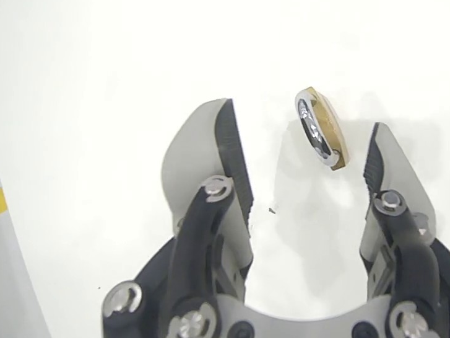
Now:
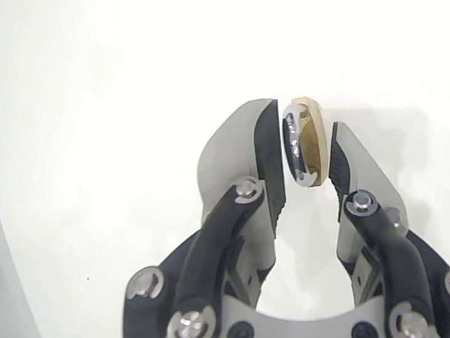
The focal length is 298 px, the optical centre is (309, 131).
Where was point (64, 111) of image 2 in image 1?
[74, 133]
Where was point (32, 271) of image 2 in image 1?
[49, 289]
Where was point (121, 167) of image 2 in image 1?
[129, 183]
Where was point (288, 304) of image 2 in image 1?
[291, 309]
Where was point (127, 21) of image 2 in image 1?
[129, 45]
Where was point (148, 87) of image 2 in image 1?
[150, 105]
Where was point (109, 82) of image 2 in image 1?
[115, 102]
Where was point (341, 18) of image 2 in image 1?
[326, 28]
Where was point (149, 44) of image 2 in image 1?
[150, 65]
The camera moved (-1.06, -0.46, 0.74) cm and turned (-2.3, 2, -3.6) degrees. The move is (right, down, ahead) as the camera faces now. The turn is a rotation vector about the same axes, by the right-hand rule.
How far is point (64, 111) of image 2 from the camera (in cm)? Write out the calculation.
In image 1: (74, 133)
Lens distortion: too large to triangulate
Depth by eye ≈ 21.7 cm
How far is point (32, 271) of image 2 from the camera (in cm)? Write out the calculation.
In image 1: (49, 289)
Lens distortion: too large to triangulate
Depth by eye ≈ 23.1 cm
